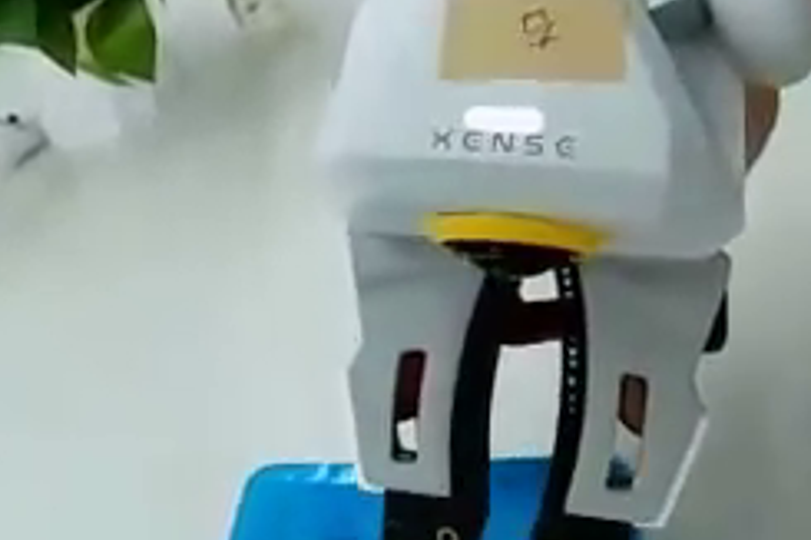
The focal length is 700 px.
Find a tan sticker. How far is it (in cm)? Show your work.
Location: (504, 31)
Endpoints: (445, 34), (623, 34)
Size in the image = 623 - 445 = 178 px
True size ≈ 2.5 cm
Depth = focal length · true size / size in the image = 700 · 2.5 / 178 = 9.8 cm
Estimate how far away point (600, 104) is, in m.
0.09
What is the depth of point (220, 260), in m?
0.40
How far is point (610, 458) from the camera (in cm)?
14.8
